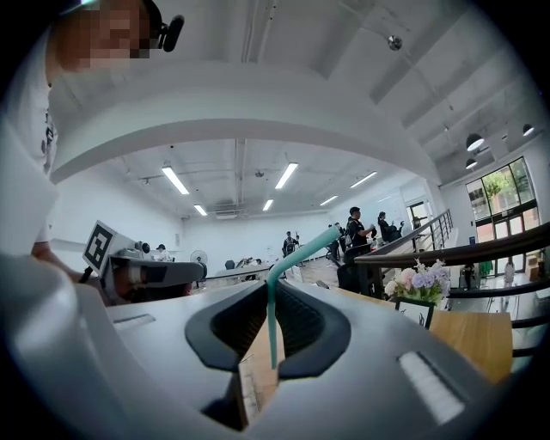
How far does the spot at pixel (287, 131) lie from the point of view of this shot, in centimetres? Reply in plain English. The camera is separated from the spot at pixel (287, 131) by 102.3 centimetres.
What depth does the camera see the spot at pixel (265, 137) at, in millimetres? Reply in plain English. The spot at pixel (265, 137) lies at roughly 1058 millimetres from the camera.
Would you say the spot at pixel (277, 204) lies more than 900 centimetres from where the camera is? no
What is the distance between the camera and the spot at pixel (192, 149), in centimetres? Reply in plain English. The camera sees the spot at pixel (192, 149) at a depth of 236.3 centimetres.
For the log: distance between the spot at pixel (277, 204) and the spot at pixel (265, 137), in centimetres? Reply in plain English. Taking depth into account, the spot at pixel (277, 204) and the spot at pixel (265, 137) are 494.6 centimetres apart.
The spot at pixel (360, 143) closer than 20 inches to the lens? no
